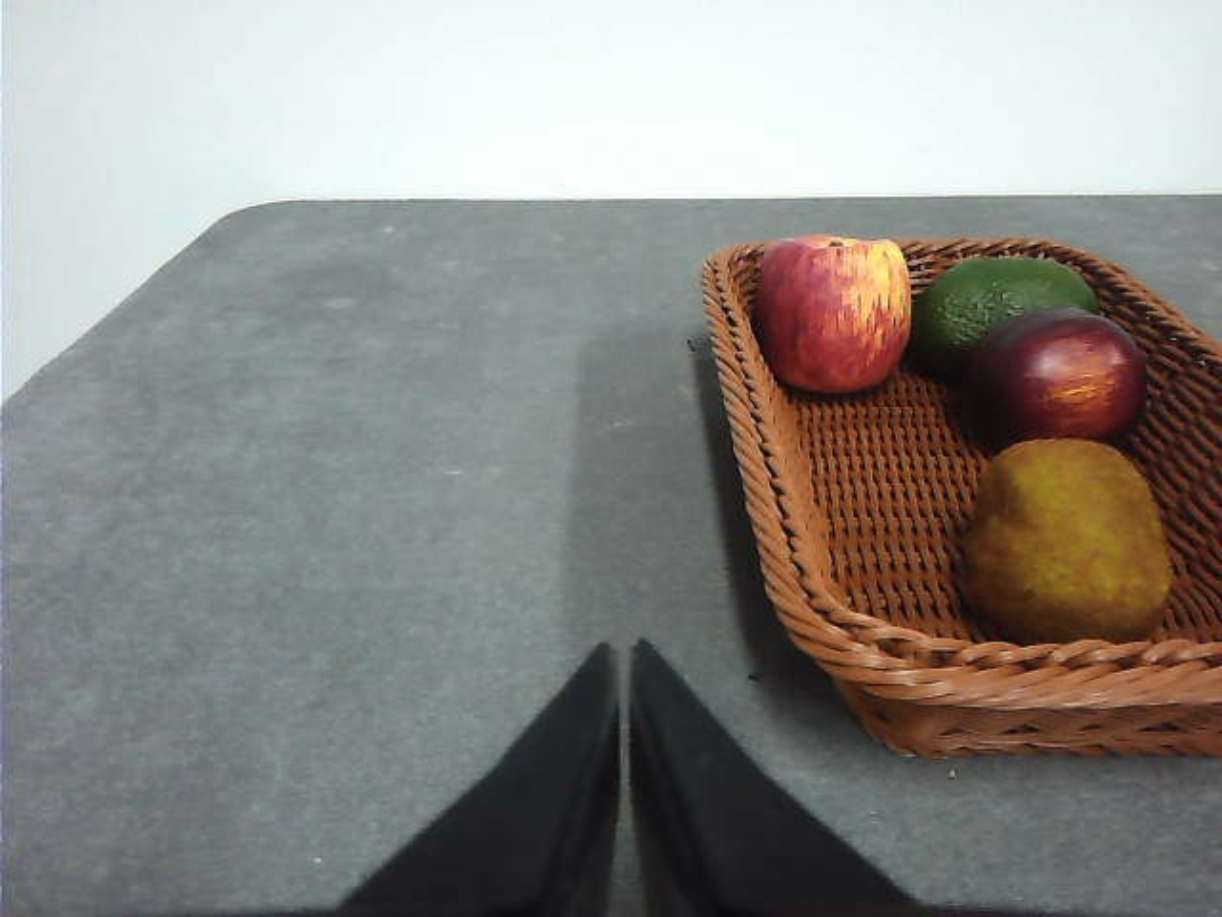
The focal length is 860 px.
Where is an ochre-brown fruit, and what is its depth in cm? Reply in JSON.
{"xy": [1062, 543], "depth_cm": 24.6}
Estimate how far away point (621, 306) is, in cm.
52.5
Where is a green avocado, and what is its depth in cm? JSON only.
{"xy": [997, 304], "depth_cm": 38.1}
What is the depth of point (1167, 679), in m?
0.198
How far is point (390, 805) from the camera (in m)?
0.237
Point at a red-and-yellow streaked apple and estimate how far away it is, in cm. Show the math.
Location: (833, 312)
Edge pixels: (833, 237), (833, 392)
Apparent size = 392 − 237 = 155 px
Physical size ≈ 6.7 cm
Depth = focal length × physical size ÷ apparent size = 860 × 6.7 ÷ 155 = 37.2 cm
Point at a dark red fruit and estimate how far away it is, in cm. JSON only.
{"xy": [1058, 377], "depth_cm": 32.9}
